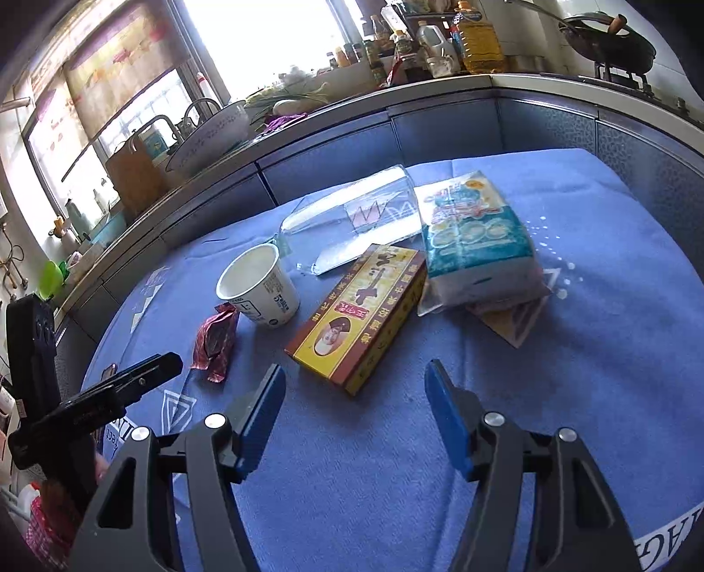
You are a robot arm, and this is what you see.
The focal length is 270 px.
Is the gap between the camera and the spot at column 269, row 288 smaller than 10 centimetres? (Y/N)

N

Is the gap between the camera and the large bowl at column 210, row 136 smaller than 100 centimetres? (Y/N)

Y

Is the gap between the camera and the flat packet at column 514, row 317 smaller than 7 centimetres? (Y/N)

N

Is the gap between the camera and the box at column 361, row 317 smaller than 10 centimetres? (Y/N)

N

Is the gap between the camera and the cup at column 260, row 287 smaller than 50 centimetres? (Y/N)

Y

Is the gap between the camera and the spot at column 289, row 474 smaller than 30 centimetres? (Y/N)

Y

